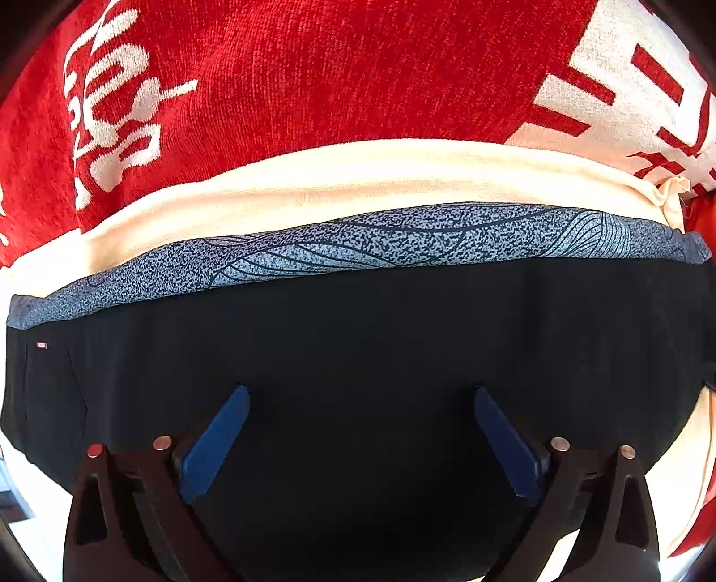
The spot at pixel (518, 280) sits 0.122 m from the camera.
The photo places the spot at pixel (575, 389) at a depth of 0.103 m.
Relative to the camera, the spot at pixel (452, 380) sits at a depth of 0.112 m.
Relative to the camera, the spot at pixel (296, 345) sits at a depth of 0.125 m.
From the lens, the spot at pixel (228, 288) is about 0.135 m away.
Seen from the camera, the spot at pixel (245, 336) lies at a depth of 0.128 m.
